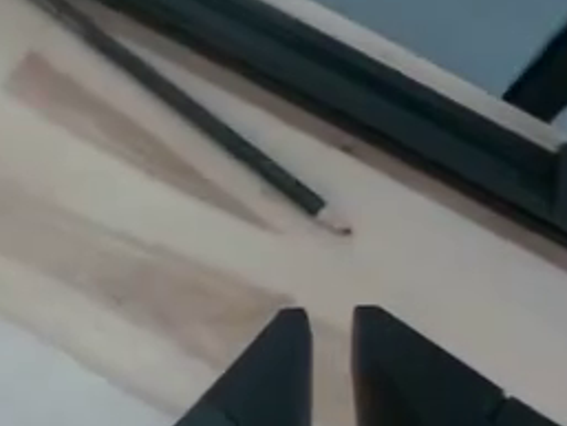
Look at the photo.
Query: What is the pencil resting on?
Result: The pencil is lying on the pale wooden surface.
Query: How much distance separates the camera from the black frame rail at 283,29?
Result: 258 mm
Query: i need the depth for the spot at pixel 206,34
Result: 256 mm
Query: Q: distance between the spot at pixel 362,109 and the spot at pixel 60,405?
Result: 138 mm
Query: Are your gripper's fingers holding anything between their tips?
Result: No, nothing.
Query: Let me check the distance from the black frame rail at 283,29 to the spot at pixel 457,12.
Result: 1215 mm
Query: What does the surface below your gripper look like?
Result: It is a pale, light-coloured wooden surface with brownish streaks and patches.
